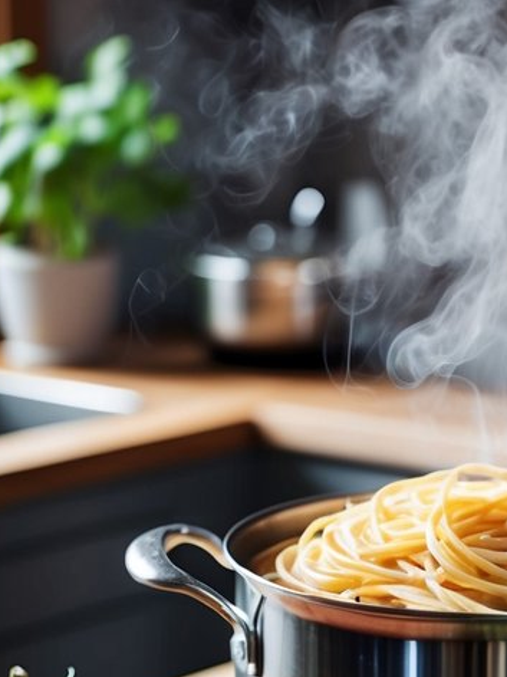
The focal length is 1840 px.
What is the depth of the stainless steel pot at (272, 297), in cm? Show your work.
Endpoints: (191, 274), (336, 274)
True size ≈ 22.9 cm
Size in pixels = 336 - 191 = 145 px
Distance from the camera = focal length · true size / size in pixels = 1840 · 22.9 / 145 = 290.6 cm
